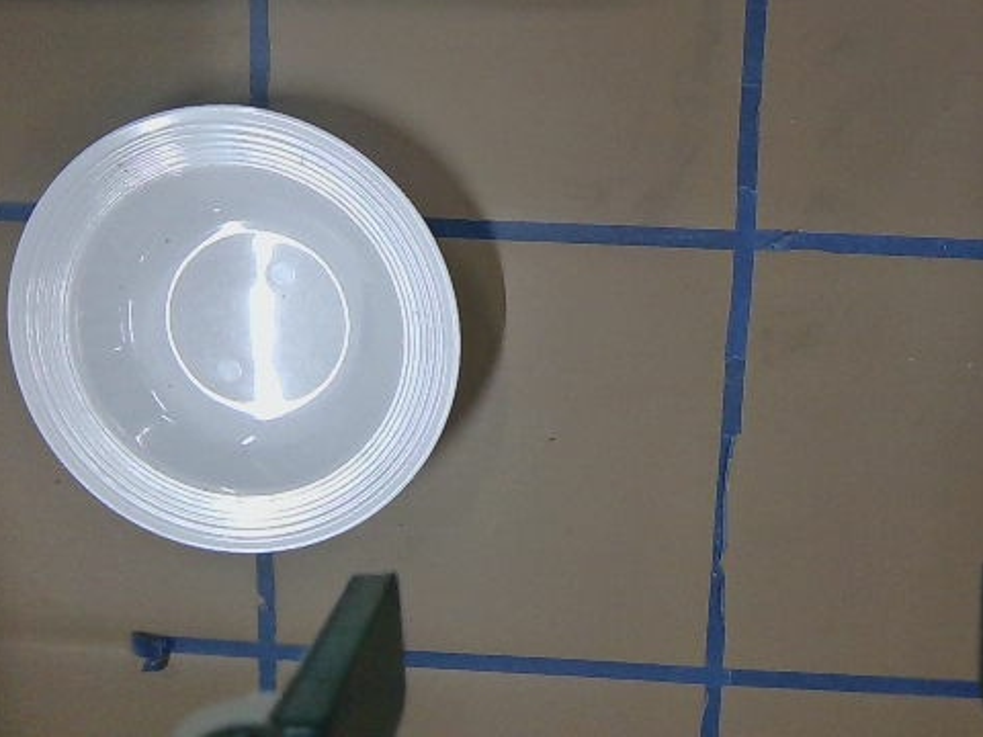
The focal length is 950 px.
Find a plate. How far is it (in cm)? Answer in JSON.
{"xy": [234, 322], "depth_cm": 48.8}
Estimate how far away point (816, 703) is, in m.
0.518
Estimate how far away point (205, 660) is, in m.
0.527
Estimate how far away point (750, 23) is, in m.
0.461
